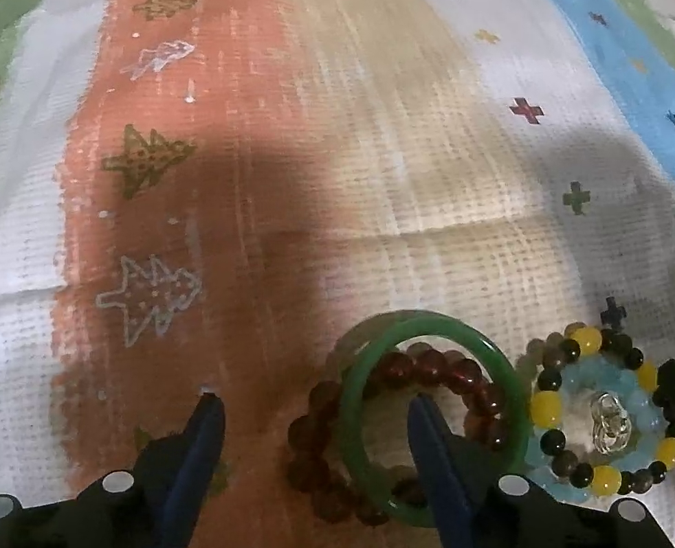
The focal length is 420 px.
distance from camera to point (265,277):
15.3 centimetres
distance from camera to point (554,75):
21.0 centimetres
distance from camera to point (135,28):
20.3 centimetres
